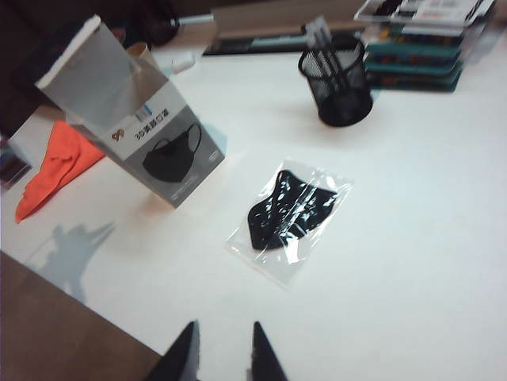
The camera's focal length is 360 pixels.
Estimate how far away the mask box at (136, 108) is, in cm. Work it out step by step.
True span ≈ 12.9 cm
Endpoints: (101, 149), (165, 77)
Apparent span = √((165 − 101)² + (149 − 77)²) = 96 px
Depth = focal length × true span ÷ apparent span = 360 × 12.9 ÷ 96 = 48.4 cm
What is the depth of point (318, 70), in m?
0.51
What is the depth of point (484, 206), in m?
0.39
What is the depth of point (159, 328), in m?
0.47
